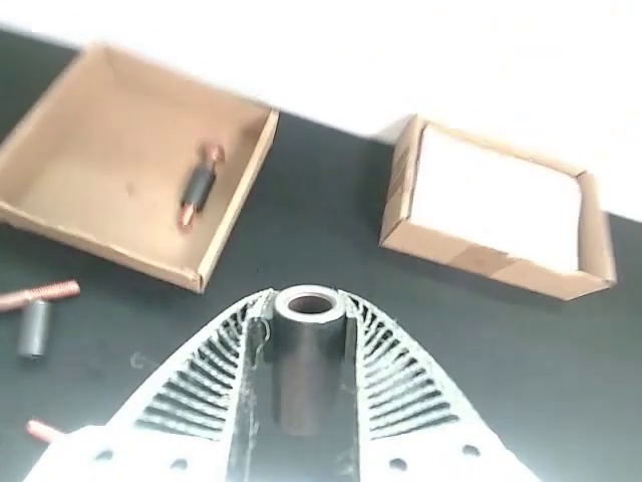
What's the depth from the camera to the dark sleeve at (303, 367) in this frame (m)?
0.12
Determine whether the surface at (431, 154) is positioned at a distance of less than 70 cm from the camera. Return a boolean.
true
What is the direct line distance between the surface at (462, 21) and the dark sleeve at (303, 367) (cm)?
29
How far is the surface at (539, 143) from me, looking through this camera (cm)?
42
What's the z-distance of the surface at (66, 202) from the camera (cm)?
37
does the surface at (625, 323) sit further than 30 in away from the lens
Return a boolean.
false
